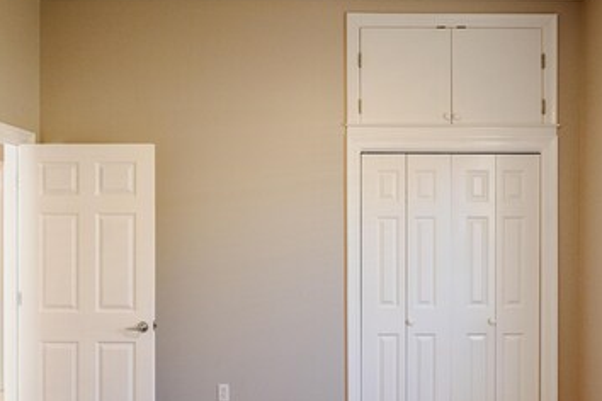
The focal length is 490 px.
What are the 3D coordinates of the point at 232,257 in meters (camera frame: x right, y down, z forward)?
(-0.43, 0.37, 3.16)

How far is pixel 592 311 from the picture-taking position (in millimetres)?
2929

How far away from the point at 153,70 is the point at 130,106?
274 millimetres

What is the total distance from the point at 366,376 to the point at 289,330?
1.89 ft

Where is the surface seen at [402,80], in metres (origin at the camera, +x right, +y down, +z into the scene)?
(0.65, -0.75, 3.16)

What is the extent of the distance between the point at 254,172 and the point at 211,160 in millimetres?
281

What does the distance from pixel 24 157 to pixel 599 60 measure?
11.4 ft

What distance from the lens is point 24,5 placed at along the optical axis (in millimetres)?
3145

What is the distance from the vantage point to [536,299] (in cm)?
310

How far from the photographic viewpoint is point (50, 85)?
129 inches

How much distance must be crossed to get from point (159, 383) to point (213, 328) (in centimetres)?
49

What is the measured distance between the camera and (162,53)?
3.25 metres

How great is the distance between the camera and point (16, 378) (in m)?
2.98

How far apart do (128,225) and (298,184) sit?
1057mm

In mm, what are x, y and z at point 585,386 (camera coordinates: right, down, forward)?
(1800, 1177, 2972)

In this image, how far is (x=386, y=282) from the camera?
3.13 meters

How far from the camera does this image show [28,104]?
3.15 metres

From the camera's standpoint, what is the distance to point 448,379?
309cm
